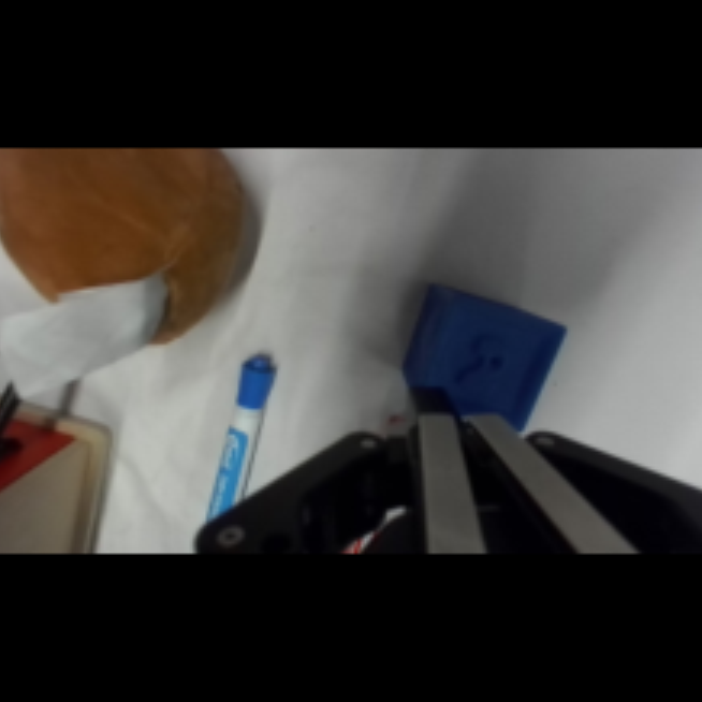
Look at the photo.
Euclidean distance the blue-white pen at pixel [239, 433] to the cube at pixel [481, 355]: 14.0cm.
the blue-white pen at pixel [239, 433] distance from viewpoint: 22.2cm.
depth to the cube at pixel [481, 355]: 15.8cm.
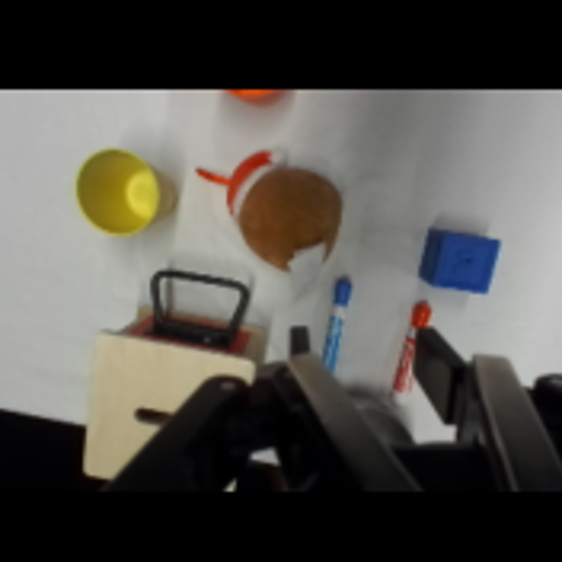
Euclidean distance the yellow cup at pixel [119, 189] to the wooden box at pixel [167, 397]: 22.7cm.
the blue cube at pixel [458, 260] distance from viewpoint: 37.2cm.
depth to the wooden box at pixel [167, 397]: 36.0cm.
